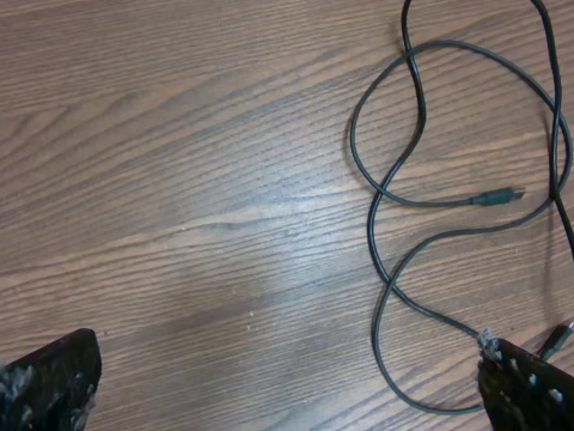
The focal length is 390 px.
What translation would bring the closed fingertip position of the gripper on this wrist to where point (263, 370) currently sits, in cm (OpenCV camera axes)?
(-2.0, 8.8, 21.1)

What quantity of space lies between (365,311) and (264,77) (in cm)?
21.8

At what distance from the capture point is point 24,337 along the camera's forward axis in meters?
0.298

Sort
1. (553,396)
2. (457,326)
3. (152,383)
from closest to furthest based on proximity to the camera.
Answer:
1. (553,396)
2. (152,383)
3. (457,326)

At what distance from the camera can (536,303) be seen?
1.077 feet

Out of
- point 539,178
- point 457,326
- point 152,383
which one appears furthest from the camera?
point 539,178

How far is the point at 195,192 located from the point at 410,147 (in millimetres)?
189

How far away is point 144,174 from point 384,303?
22.4 centimetres

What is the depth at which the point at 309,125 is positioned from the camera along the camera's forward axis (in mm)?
336

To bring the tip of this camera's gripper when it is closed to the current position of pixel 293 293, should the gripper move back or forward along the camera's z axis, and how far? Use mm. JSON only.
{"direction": "forward", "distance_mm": 221}

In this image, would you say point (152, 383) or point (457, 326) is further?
point (457, 326)

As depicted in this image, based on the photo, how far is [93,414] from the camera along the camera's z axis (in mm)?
294

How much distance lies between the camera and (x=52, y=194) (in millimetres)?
314

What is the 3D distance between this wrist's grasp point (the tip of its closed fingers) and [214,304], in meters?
0.226

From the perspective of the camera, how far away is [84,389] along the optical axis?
87mm

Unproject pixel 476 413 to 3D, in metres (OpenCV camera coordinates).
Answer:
(0.156, 0.162, 0.312)

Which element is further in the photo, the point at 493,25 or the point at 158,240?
the point at 493,25

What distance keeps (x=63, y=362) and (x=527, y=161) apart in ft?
1.259

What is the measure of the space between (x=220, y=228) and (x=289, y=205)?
0.060 metres

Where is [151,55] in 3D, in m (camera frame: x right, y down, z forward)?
(-0.117, -0.137, 0.336)

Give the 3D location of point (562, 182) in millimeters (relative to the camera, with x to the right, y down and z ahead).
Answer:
(250, -30, 343)

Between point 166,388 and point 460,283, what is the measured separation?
0.254 m

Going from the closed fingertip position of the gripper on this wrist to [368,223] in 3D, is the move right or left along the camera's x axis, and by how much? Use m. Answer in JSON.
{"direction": "right", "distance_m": 0.068}

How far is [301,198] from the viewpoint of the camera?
327 millimetres

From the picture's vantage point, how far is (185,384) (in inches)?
11.85

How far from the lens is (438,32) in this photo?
35.7cm

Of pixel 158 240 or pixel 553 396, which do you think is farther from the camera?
pixel 158 240
